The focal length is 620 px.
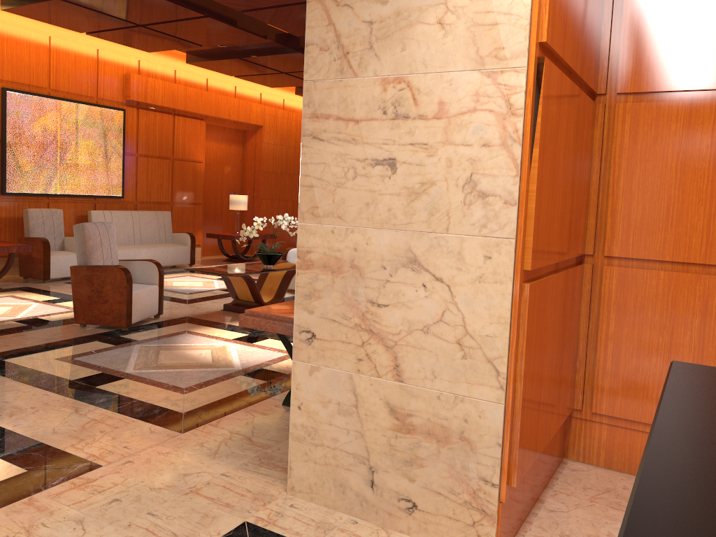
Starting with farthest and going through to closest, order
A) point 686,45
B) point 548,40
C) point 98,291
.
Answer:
point 98,291
point 686,45
point 548,40

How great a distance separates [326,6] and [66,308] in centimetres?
530

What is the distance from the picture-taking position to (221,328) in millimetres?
5996

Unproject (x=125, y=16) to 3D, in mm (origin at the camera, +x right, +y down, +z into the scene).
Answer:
(-2684, -2624, 7153)

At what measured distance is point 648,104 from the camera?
2.96 metres

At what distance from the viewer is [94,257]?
229 inches

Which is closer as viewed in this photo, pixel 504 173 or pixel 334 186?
pixel 504 173

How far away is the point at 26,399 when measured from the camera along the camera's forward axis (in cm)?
377

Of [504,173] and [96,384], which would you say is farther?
[96,384]

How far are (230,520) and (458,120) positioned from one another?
1810 mm

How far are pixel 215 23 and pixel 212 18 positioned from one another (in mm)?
193

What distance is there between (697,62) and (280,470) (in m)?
2.73

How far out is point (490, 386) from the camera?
2251 mm

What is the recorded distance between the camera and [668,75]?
115 inches

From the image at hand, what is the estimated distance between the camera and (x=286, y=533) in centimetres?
242

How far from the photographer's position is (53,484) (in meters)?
2.73

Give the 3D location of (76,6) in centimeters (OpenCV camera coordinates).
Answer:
(-311, -262, 685)

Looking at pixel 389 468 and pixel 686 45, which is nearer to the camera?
pixel 389 468

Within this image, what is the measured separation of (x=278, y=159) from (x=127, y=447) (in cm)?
1079

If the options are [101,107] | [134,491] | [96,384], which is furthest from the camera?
[101,107]

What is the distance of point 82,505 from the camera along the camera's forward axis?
2554 mm

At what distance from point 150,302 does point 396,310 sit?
13.9 ft

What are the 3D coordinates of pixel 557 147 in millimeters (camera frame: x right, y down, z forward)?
(781, -375, 2424)
